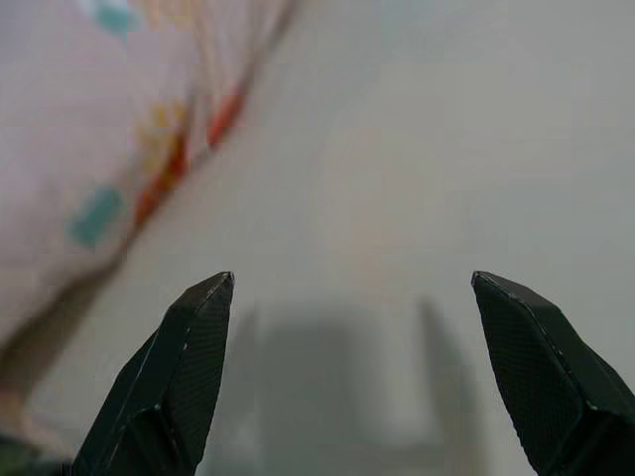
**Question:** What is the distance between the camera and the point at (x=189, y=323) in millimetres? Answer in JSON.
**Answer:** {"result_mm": 81}

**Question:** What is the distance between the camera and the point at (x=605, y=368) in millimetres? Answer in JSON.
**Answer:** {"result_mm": 69}

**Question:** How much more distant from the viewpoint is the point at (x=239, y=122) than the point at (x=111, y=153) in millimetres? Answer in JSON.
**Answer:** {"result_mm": 66}

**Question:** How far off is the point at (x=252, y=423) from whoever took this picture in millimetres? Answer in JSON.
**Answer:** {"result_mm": 163}

